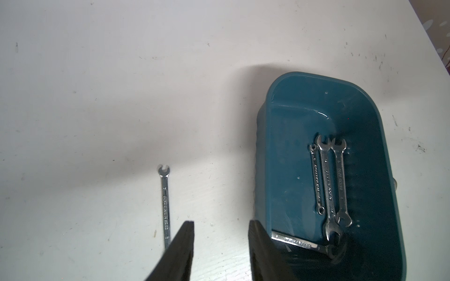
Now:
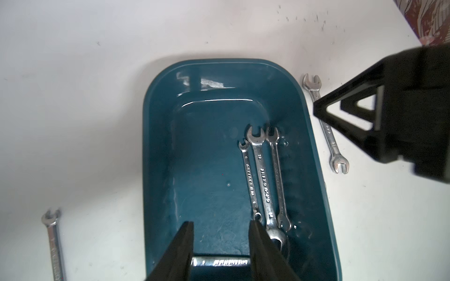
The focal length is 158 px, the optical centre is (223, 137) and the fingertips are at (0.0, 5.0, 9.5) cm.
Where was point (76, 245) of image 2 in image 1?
[179, 198]
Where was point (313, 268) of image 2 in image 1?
[372, 261]
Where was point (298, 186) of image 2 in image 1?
[360, 190]
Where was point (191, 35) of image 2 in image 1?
[277, 52]
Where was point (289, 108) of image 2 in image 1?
[362, 124]
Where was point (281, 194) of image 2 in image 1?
[342, 195]
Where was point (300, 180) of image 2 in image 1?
[364, 185]
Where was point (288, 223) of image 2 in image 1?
[349, 220]
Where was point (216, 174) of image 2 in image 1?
[289, 166]
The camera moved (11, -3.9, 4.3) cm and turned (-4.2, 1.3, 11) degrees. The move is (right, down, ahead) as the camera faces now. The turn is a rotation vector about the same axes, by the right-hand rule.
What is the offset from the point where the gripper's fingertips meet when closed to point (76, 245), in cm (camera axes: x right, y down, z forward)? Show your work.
Match in image 1: (179, 198)
Lens distortion: small
With the camera's turn undone = (179, 198) rotated by (4.2, -1.3, -11) degrees = (187, 193)
Disparity in x = 187 - 76 = 111 px
Pixels from centre = 187 - 223 = -36 px
Depth = (focal length · move right - pixels from centre · move ahead) / disparity = (158 · 11 - (-36) · 4.3) / 111 = (1738 - (-154.8)) / 111 = 1892.8 / 111 = 17.1 cm
Right of the camera ≈ -16.0 cm
Down from the camera ≈ 11.0 cm
From the fingertips = (right, down, depth) - fingertips = (-16.0, 11.0, 17.1) - (0.0, 5.0, 9.5) = (-16.0, 6.0, 7.6) cm
Between the fingers? no
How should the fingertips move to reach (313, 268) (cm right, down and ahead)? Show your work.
Match in image 1: (372, 261)
Lens distortion: small
With the camera's turn undone = (372, 261) rotated by (4.2, -1.3, -11) degrees = (377, 213)
Disparity in x = 377 - 313 = 64 px
Pixels from centre = 377 - 223 = 154 px
Depth = (focal length · move right - pixels from centre · move ahead) / disparity = (158 · 11 - 154 · 4.3) / 64 = (1738 - 662.2) / 64 = 1075.8 / 64 = 16.8 cm
Right of the camera ≈ 9.6 cm
Down from the camera ≈ 13.1 cm
From the fingertips = (right, down, depth) - fingertips = (9.6, 13.1, 16.8) - (0.0, 5.0, 9.5) = (9.6, 8.1, 7.3) cm
Between the fingers? no
